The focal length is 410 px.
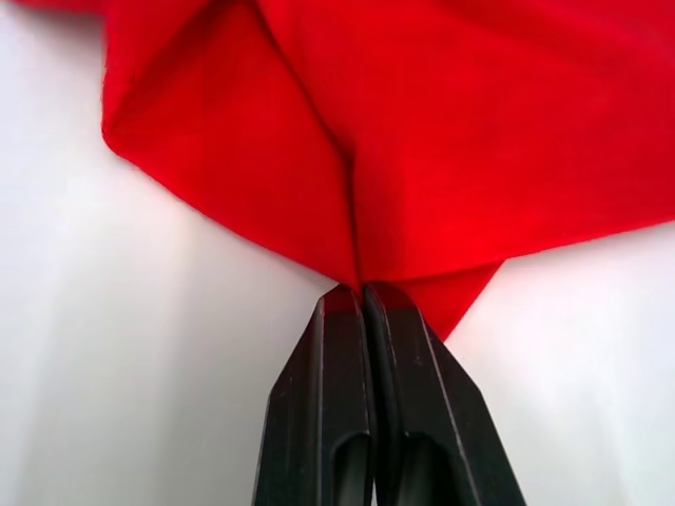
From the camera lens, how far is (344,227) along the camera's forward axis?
9.8cm

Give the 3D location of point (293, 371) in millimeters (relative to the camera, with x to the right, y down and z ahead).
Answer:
(-7, 19, 65)

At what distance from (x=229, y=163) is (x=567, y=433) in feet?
0.340

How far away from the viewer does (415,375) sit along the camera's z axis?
6.2 centimetres

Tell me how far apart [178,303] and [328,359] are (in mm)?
52

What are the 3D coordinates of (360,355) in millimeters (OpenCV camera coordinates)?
(3, 17, 65)

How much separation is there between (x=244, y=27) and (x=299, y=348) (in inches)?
3.62

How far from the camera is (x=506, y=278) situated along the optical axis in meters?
0.102

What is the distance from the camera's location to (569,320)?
103 millimetres

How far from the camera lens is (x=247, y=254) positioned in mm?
101

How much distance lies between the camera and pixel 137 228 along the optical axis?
4.18 inches

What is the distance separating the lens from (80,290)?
100 mm

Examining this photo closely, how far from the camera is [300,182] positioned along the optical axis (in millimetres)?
102

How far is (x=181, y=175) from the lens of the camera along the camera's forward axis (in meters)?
0.104

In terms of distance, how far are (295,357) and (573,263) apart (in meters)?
0.077

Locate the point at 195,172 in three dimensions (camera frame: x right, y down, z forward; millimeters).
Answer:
(-36, -19, 104)

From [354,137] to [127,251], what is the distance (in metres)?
0.064

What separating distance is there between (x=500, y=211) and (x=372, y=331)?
50 millimetres
